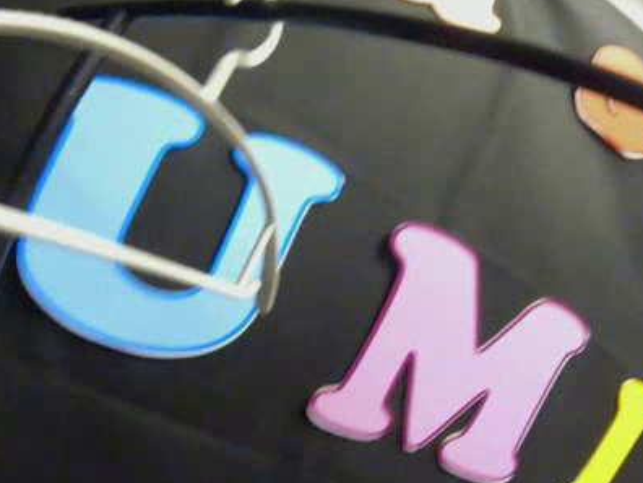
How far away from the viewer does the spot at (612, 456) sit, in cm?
The camera is 75.4cm from the spot at (612, 456).
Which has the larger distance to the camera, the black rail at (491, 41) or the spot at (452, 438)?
The spot at (452, 438) sits farther back.
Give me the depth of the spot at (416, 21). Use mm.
Around 226mm.
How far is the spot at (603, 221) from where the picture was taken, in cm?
73.6cm from the camera.
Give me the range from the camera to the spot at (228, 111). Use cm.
About 56.2cm.
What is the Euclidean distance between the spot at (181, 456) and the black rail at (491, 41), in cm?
About 55.2cm, straight-line.
